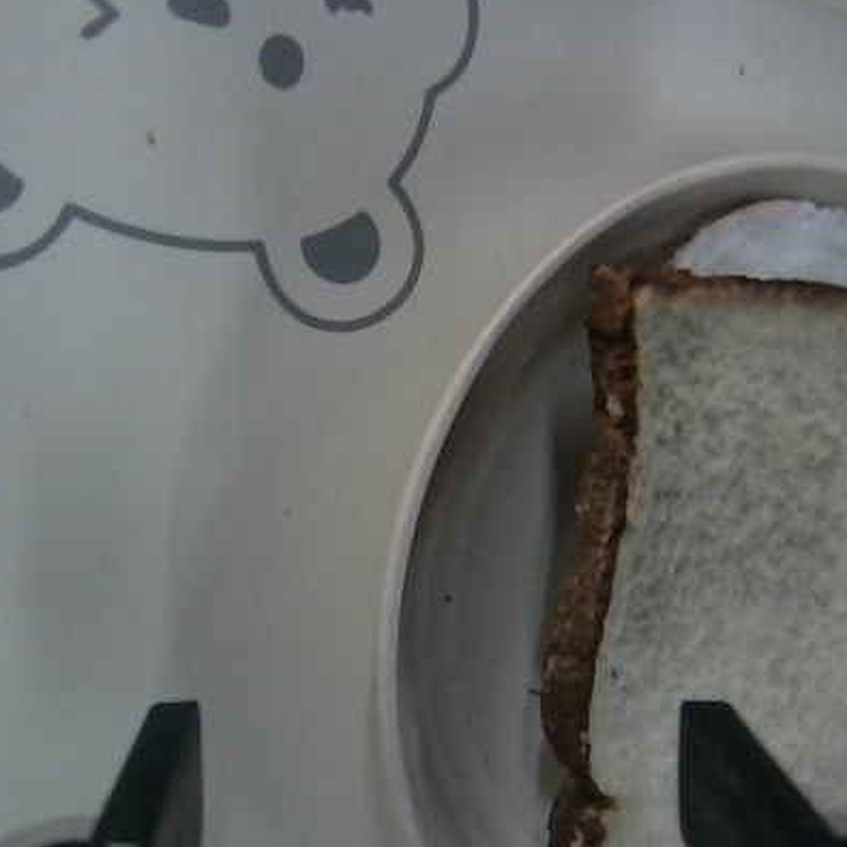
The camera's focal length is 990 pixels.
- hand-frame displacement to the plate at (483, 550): 0.014 metres right, 0.017 metres up, 0.052 metres forward
